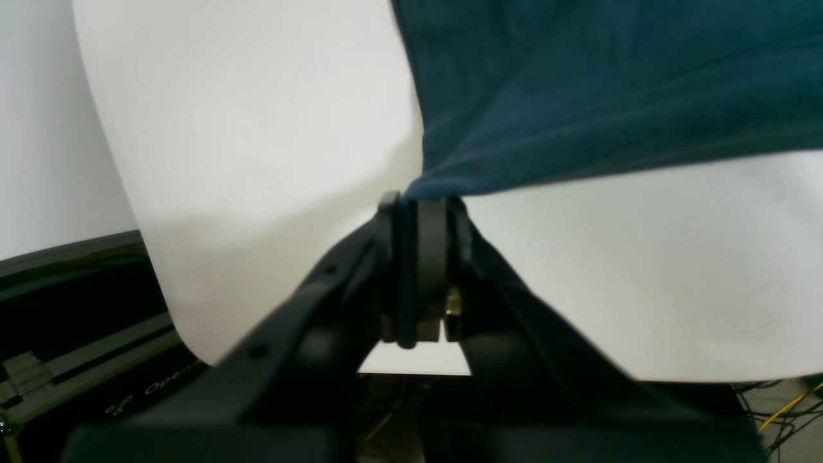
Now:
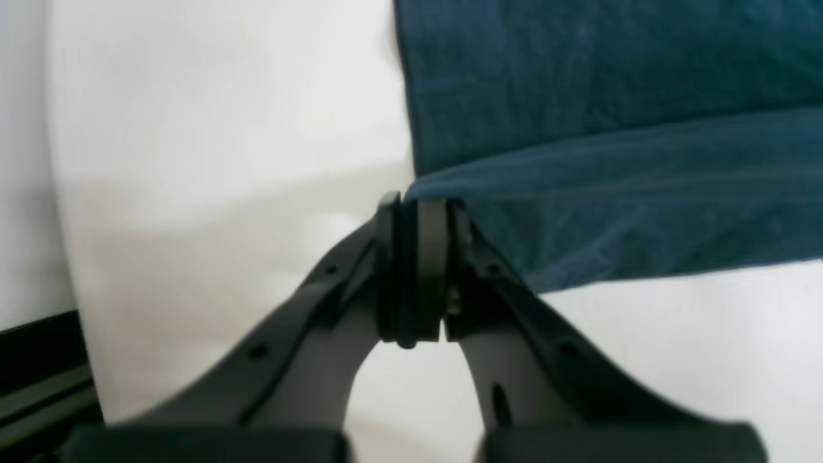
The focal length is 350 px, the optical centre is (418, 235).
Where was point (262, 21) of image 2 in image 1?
out of view
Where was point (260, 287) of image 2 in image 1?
[257, 129]
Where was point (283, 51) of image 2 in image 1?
out of view
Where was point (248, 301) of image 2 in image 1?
[251, 146]
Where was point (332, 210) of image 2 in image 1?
[301, 32]
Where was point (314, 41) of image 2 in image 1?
out of view
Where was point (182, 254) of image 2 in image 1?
[194, 116]
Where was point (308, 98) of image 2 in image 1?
out of view
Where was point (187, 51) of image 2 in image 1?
out of view
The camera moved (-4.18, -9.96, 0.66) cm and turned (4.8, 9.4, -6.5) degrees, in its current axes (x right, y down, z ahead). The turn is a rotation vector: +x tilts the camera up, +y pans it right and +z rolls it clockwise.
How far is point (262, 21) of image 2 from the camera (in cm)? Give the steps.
Same point in image 1: out of view, so can't triangulate
Depth by eye ~ 19.3 cm
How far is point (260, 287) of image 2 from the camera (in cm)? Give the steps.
Same point in image 1: (257, 129)
Lens distortion: small
With the camera's turn undone = (257, 129) rotated by (-4.8, -9.4, 6.5) degrees = (199, 130)
Parallax in y = 130 - 287 = -157 px
Pixels from centre = 130 - 235 = -105 px
Depth = (focal length * move down - pixels from centre * move ahead) / parallax = (350 * (-9.96) - (-105) * 0.66) / (-157) = (-3486 - (-69.3)) / (-157) = -3416.7 / (-157) = 21.8 cm
